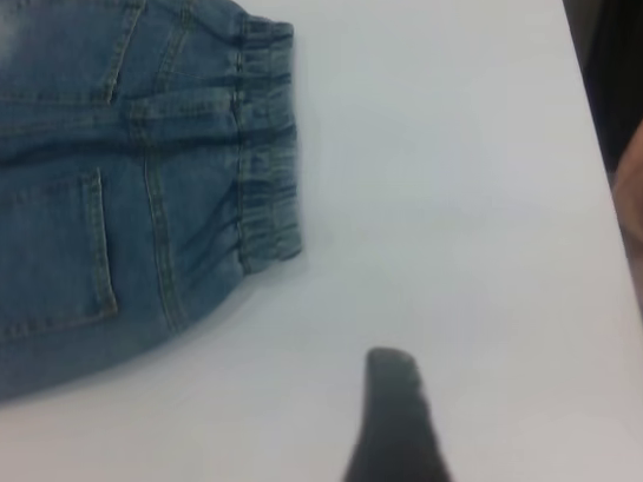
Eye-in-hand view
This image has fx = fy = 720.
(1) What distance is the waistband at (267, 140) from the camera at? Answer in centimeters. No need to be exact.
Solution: Somewhere near 50cm.
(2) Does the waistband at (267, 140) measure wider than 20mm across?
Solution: Yes.
